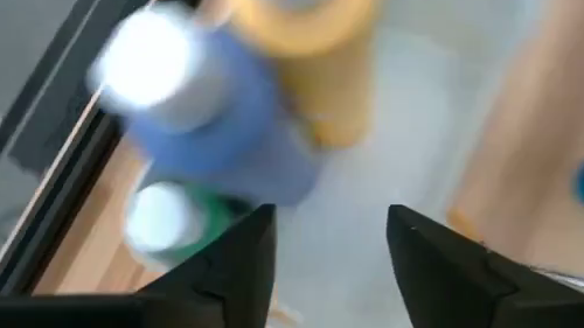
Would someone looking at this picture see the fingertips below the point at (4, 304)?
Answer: no
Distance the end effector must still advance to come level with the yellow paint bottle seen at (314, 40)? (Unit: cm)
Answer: ~2.3 centimeters
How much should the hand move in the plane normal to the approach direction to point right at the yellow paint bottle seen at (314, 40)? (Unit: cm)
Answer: 0.6 centimeters left, 5.0 centimeters up
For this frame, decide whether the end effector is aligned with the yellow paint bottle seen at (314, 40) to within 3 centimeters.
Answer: no
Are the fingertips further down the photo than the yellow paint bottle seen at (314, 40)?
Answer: yes
